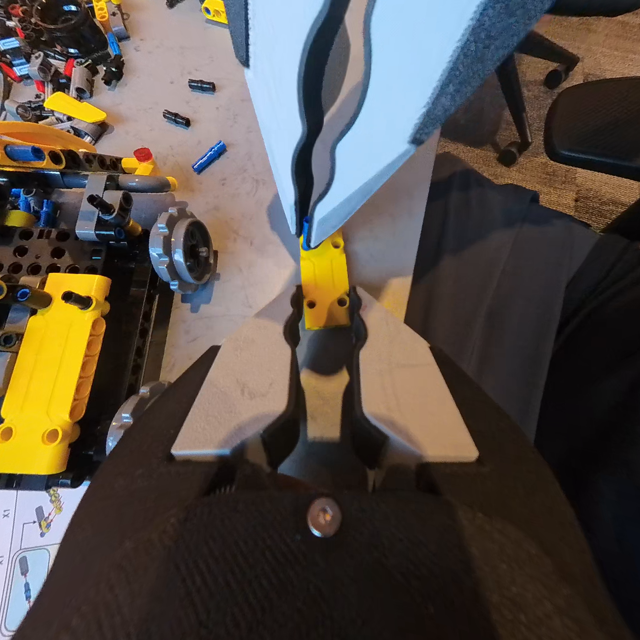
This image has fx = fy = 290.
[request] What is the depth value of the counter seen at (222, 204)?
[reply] Approximately 17 cm
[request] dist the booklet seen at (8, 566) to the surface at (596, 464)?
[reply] Approximately 29 cm
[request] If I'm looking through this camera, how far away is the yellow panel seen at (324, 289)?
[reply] Approximately 15 cm
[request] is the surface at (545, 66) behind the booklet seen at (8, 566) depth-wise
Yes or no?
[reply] Yes
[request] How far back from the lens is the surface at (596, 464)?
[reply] Approximately 16 cm
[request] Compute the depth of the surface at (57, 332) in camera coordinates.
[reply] Approximately 11 cm
